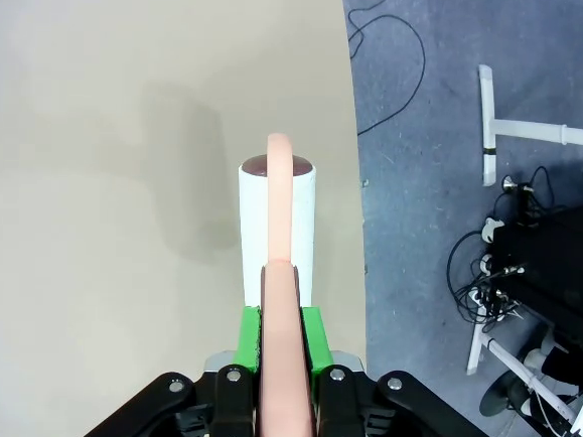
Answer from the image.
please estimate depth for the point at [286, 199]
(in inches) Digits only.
6.4
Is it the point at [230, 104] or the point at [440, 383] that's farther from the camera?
point at [440, 383]
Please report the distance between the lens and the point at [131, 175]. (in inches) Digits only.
10.9
